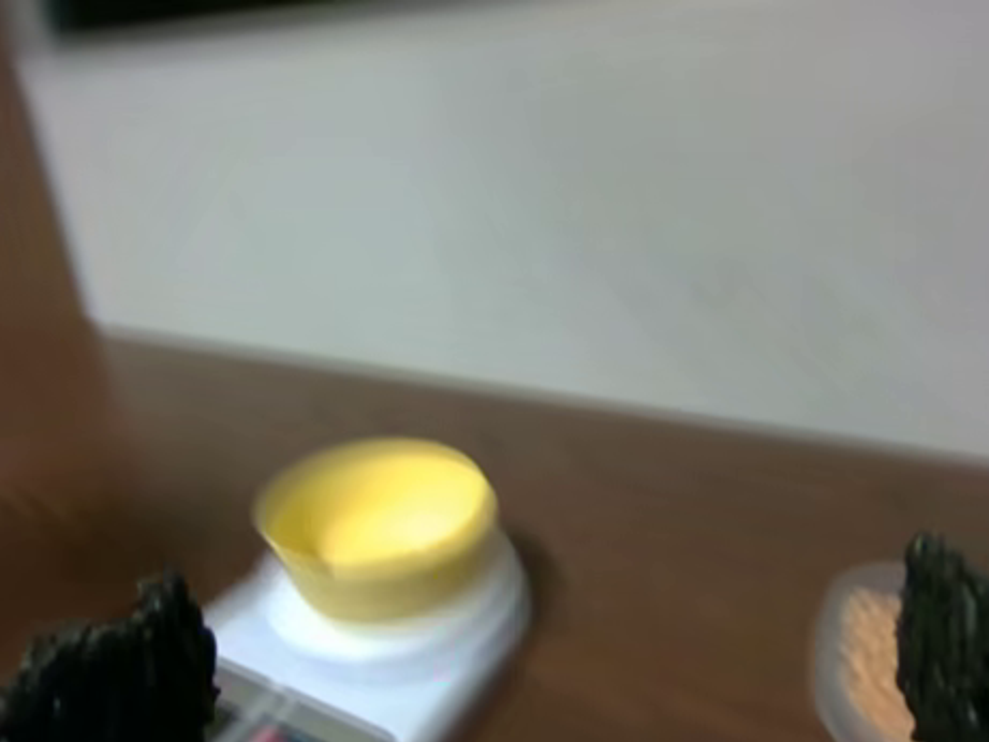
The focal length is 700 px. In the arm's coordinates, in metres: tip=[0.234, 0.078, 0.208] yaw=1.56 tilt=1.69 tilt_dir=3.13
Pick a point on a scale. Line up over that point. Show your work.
Scale: pixel (348, 695)
Where the gripper would land: below the image
Gap right in the image ~ -0.095 m
Gap up in the image ~ 0.190 m
Image right, in the arm's axes = (cos(yaw), sin(yaw)) = (cos(1.56), sin(1.56)) = (0.011, 1.000)
Image up, in the arm's axes = (-sin(yaw), cos(yaw)) = (-1.000, 0.011)
Move = gap right * image right + gap up * image up = -0.095 * (0.011, 1.000) + 0.190 * (-1.000, 0.011) = (-0.191, -0.093) m
New position = tip + move = (0.234, 0.078) + (-0.191, -0.093) = (0.043, -0.015) m
Length of the move = sqrt((-0.191)**2 + (-0.093)**2) = 0.212 m
Lined up before moving (within 0.02 m)? 0.212 >= 0.02, so no
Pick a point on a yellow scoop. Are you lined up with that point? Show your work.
Yellow scoop: pixel (376, 513)
Where the gripper would land: below the image
Gap right in the image ~ -0.100 m
Gap up in the image ~ 0.295 m
Image right, in the arm's axes = (cos(yaw), sin(yaw)) = (cos(1.56), sin(1.56)) = (0.011, 1.000)
Image up, in the arm's axes = (-sin(yaw), cos(yaw)) = (-1.000, 0.011)
Move = gap right * image right + gap up * image up = -0.100 * (0.011, 1.000) + 0.295 * (-1.000, 0.011) = (-0.296, -0.097) m
New position = tip + move = (0.234, 0.078) + (-0.296, -0.097) = (-0.062, -0.019) m
Length of the move = sqrt((-0.296)**2 + (-0.097)**2) = 0.311 m
Lined up (within 0.02 m)? 0.311 >= 0.02, so no
